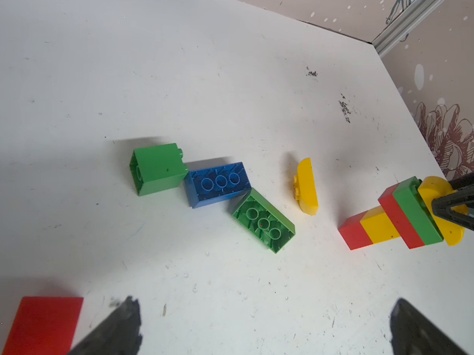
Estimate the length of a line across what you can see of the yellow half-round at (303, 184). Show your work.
True span ~ 6.2 cm
Edge pixels: (300, 163), (309, 214)
Apparent span = sqrt((309 - 300)**2 + (214 - 163)**2) = 52 px
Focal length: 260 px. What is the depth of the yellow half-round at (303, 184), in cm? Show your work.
Depth = focal length * true span / apparent span = 260 * 6.2 / 52 = 31.0 cm
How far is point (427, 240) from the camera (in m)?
0.28
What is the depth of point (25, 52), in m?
0.24
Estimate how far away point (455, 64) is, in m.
0.64
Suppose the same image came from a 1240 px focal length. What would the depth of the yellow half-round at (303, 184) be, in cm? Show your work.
Depth = focal length * true span / apparent span = 1240 * 6.2 / 52 = 147.8 cm
